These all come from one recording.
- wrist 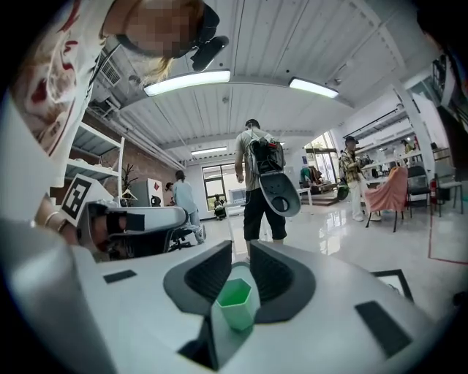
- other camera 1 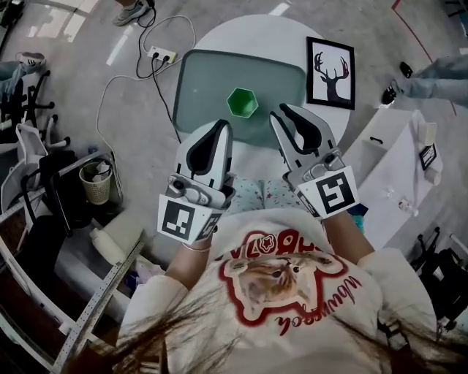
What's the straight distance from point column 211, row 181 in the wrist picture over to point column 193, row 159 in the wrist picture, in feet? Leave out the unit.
4.2
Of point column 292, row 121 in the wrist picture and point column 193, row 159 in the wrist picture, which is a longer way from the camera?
point column 193, row 159 in the wrist picture
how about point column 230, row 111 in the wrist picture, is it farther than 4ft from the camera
Yes.
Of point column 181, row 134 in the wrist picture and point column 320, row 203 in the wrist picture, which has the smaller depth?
point column 181, row 134 in the wrist picture
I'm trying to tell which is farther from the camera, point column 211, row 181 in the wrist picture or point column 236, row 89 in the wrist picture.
point column 211, row 181 in the wrist picture
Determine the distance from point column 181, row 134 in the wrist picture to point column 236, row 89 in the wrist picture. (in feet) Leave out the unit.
6.6
